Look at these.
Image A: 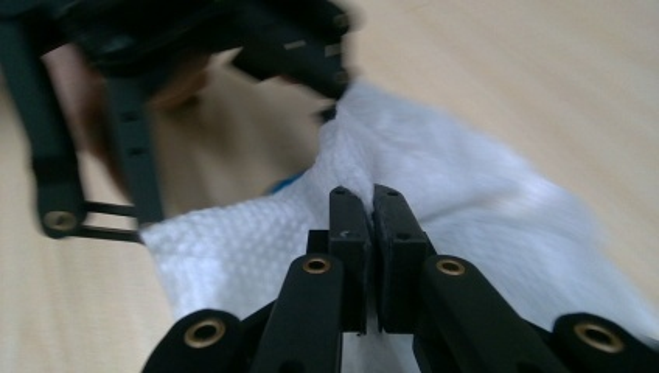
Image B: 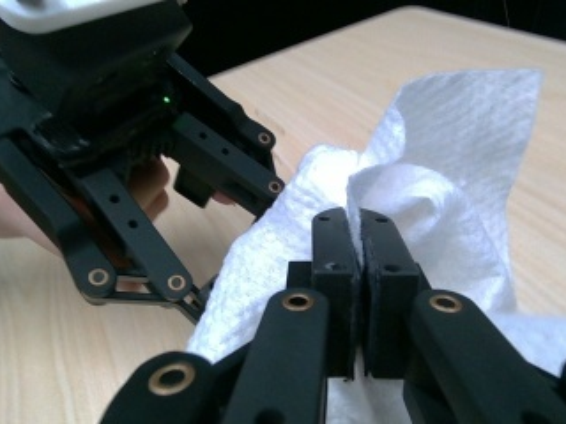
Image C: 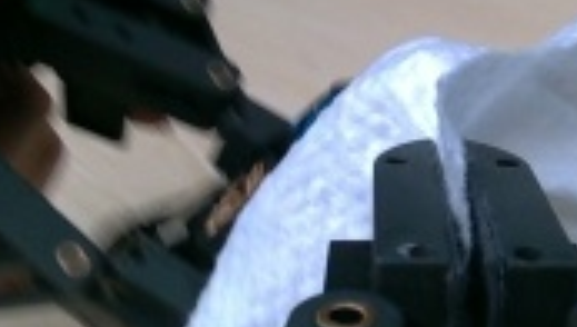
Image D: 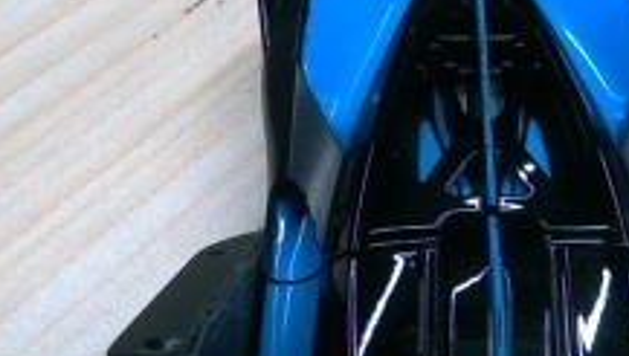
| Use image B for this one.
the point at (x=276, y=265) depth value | 3.8 inches |
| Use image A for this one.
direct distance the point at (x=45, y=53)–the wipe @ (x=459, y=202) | 5.5 inches |
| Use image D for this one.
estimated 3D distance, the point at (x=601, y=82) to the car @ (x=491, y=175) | 0.8 inches |
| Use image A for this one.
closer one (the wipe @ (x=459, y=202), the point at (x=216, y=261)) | The point at (x=216, y=261) |
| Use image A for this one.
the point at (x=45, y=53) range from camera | 3.4 inches |
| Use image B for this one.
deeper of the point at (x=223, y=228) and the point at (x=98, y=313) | The point at (x=223, y=228) |
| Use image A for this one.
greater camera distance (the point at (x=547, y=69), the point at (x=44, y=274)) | The point at (x=547, y=69) |
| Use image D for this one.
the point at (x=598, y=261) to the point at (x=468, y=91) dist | 1.1 inches |
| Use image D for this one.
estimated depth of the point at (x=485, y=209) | 3.0 inches |
